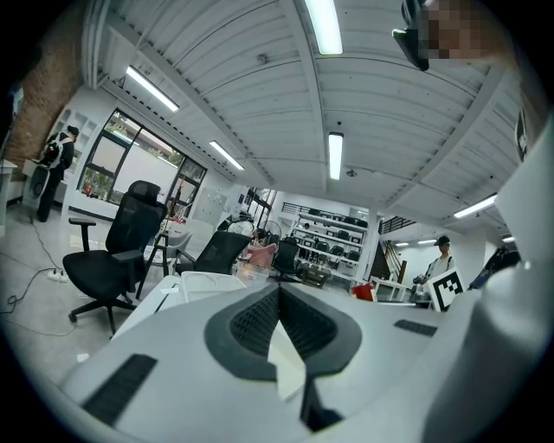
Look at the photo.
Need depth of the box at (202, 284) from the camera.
0.32 metres
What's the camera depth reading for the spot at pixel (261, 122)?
2.00 metres
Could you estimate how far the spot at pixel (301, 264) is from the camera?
2.82 metres
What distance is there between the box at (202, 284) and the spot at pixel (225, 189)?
4.53 metres
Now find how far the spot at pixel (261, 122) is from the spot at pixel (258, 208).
2.79 metres
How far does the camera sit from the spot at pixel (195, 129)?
2.50 metres
